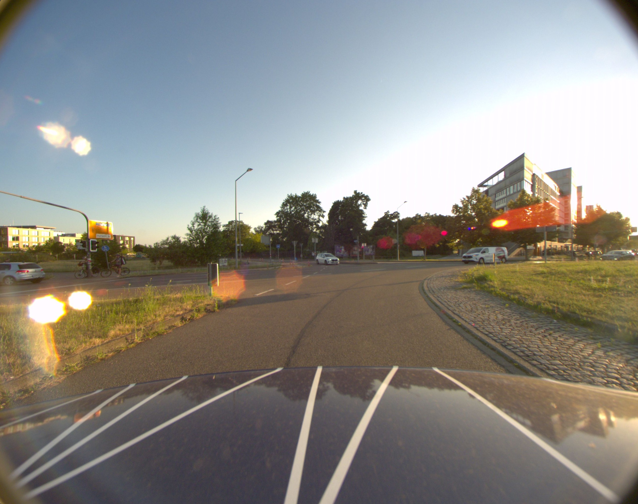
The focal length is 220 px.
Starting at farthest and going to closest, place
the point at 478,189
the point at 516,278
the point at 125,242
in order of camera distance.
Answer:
the point at 478,189, the point at 125,242, the point at 516,278

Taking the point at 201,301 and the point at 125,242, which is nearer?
the point at 201,301

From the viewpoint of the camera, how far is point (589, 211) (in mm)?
51978

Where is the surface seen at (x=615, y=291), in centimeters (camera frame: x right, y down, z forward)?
(879, 110, 666)

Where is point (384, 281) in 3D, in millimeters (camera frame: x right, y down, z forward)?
(3419, 1463, 11933)

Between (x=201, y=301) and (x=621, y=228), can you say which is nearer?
(x=201, y=301)

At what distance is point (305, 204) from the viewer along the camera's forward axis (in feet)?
238

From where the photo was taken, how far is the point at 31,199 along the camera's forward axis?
47.7ft

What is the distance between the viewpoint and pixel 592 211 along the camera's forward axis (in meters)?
50.8

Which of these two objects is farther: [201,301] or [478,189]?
[478,189]

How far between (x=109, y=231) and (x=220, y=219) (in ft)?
39.0

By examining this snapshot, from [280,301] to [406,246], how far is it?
6722 cm

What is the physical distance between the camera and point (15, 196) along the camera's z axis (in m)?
13.6

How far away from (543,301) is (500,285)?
2.64 meters

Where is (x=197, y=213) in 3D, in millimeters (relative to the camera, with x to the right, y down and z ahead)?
(-16003, -5366, 29174)

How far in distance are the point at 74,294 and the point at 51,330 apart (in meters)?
8.57

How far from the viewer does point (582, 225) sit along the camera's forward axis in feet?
172

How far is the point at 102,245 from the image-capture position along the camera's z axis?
2460 centimetres

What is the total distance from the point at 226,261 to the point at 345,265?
1647 cm

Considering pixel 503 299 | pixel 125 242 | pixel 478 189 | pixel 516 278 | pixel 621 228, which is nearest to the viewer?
pixel 503 299

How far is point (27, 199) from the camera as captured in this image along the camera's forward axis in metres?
14.2

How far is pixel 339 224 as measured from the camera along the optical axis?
53.9 metres

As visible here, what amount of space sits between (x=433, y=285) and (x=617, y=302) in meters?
5.01
